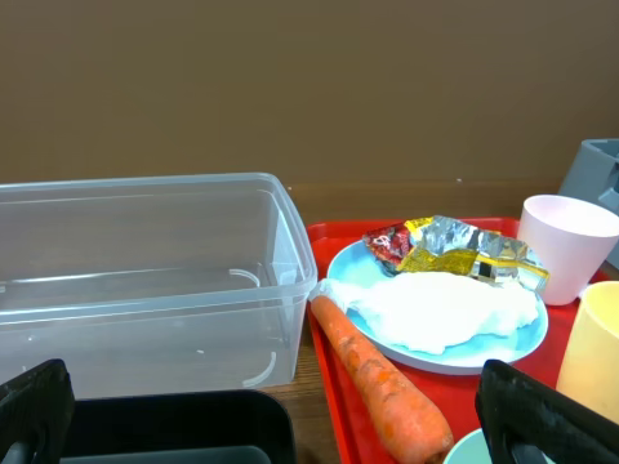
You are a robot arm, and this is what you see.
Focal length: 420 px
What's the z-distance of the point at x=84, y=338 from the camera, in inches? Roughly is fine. About 10 in
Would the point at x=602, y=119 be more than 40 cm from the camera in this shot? Yep
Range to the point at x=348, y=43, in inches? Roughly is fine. About 22 in
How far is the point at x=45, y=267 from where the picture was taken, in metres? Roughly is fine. About 0.38 m
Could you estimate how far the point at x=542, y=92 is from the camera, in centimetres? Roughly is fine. About 63 cm
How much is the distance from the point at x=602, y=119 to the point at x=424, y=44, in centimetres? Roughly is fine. About 32 cm
